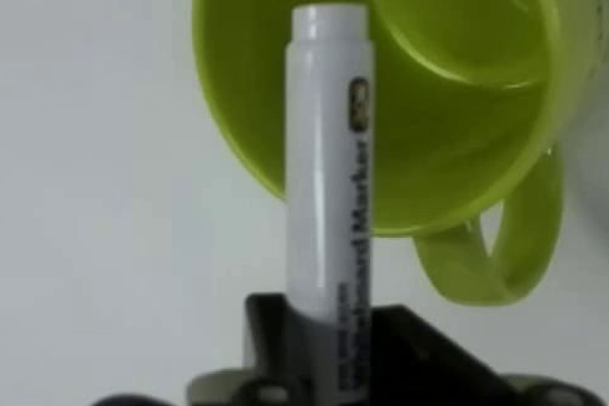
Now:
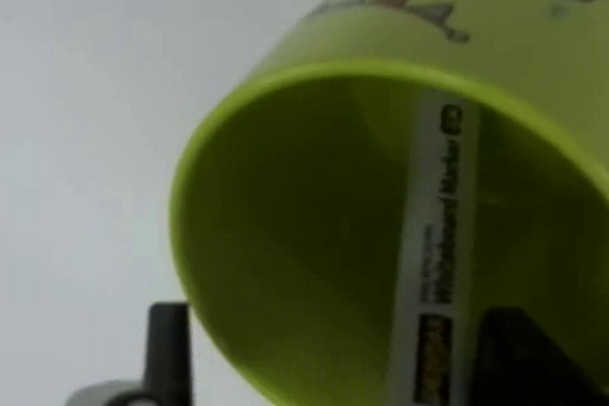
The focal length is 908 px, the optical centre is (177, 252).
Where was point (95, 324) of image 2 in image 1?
[100, 217]
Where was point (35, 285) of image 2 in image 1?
[48, 176]
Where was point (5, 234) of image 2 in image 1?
[29, 123]
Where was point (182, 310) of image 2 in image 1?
moved
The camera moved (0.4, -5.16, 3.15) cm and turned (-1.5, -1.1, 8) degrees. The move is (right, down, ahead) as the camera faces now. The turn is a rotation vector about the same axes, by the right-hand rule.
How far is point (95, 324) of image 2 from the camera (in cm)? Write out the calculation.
In image 1: (100, 217)
Lens distortion: small
With the camera's turn undone = (100, 217) rotated by (1.5, 1.1, -8) degrees = (112, 203)
Disparity in y = 203 − 324 = -121 px
Pixels from centre = 203 − 252 = -49 px
Depth = (focal length × move down − pixels from centre × move ahead) / disparity = (908 × (-5.16) − (-49) × 3.15) / (-121) = (-4685.28 − (-154.35)) / (-121) = -4530.93 / (-121) = 37.4 cm
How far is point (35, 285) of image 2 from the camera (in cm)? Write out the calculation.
In image 1: (48, 176)
Lens distortion: small
With the camera's turn undone = (48, 176) rotated by (1.5, 1.1, -8) degrees = (54, 170)
Disparity in y = 170 − 285 = -115 px
Pixels from centre = 170 − 252 = -82 px
Depth = (focal length × move down − pixels from centre × move ahead) / disparity = (908 × (-5.16) − (-82) × 3.15) / (-115) = (-4685.28 − (-258.3)) / (-115) = -4426.98 / (-115) = 38.5 cm
